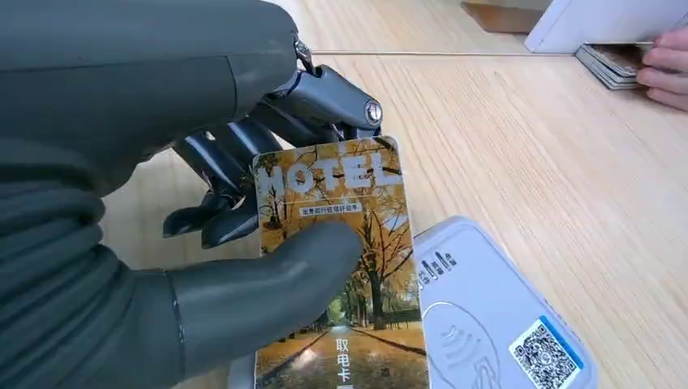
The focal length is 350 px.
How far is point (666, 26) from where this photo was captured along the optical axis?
348 mm
